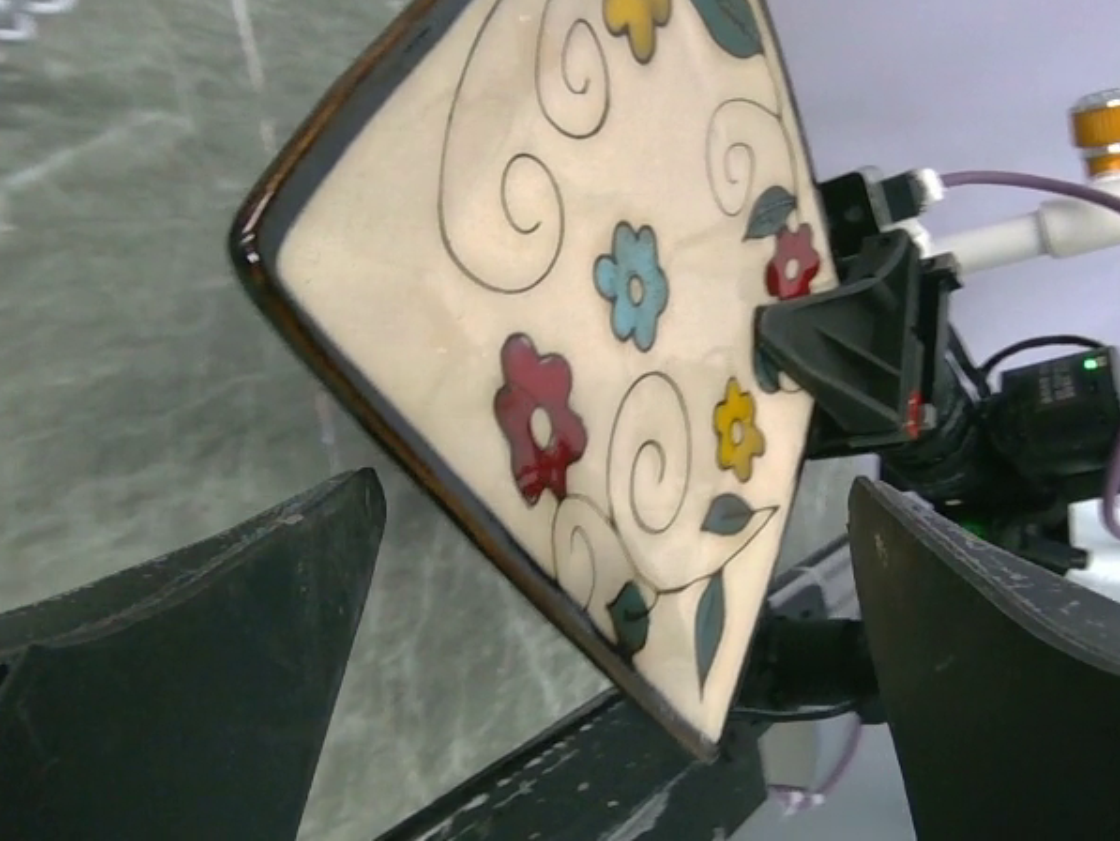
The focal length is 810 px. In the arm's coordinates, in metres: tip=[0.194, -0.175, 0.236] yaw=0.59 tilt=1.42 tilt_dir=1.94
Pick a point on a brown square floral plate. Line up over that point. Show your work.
Brown square floral plate: at (528, 226)
Where the gripper would land: (513, 510)
Offset right in the image ≈ -0.010 m
Offset up in the image ≈ 0.060 m
Image right, in the arm's axes = (cos(yaw), sin(yaw)) = (cos(0.59), sin(0.59)) = (0.831, 0.556)
Image up, in the arm's axes = (-sin(yaw), cos(yaw)) = (-0.556, 0.831)
Move = offset right × image right + offset up × image up = -0.010 × (0.831, 0.556) + 0.060 × (-0.556, 0.831) = (-0.042, 0.044) m
New position = tip + move = (0.194, -0.175) + (-0.042, 0.044) = (0.152, -0.131) m
Distance to move = √((-0.042)² + 0.044²) = 0.061 m
Already lined up (within 0.02 m)? 0.061 ≥ 0.02, so no
